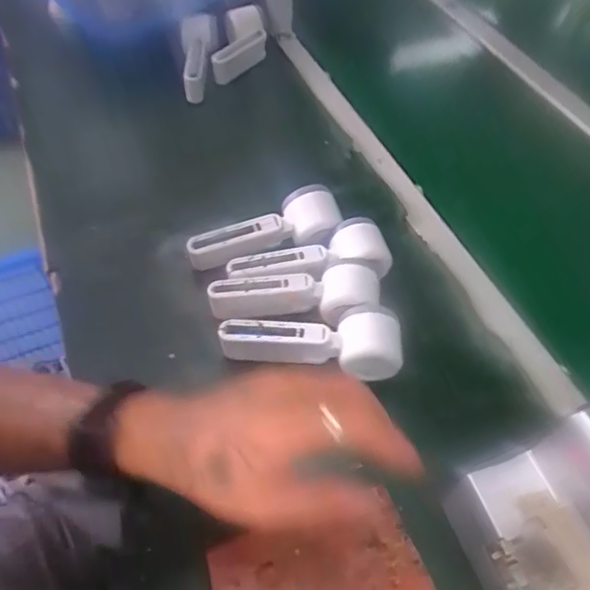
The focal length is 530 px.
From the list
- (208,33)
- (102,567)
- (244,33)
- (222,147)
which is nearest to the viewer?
(102,567)

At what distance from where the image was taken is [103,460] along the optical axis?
0.332 meters

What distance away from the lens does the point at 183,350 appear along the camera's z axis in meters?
0.617

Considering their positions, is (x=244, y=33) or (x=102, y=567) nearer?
(x=102, y=567)

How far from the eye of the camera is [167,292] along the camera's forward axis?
58.6cm

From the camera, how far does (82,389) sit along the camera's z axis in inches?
14.20

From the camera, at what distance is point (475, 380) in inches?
20.64

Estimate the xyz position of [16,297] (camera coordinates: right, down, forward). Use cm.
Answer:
(-50.3, 0.5, 95.6)

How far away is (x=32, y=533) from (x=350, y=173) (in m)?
0.525

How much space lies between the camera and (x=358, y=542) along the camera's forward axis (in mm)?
383

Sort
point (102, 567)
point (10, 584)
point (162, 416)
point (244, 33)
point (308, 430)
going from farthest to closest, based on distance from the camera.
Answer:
point (244, 33), point (102, 567), point (10, 584), point (162, 416), point (308, 430)

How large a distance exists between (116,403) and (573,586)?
1.028 feet

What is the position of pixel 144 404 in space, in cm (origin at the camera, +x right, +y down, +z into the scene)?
(-9.7, 7.0, 33.9)

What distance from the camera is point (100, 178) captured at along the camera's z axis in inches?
43.67

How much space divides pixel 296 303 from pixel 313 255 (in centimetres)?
5.2

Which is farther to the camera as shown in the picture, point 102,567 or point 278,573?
point 102,567

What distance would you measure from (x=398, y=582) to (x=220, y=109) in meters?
0.652

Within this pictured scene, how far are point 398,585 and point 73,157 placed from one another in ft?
3.457

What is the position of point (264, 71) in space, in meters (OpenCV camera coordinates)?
(-0.043, -0.315, 0.747)

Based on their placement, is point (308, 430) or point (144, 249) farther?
point (144, 249)

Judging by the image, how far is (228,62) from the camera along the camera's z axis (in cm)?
69.1

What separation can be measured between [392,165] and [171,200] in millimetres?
520

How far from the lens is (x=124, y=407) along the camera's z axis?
338 mm
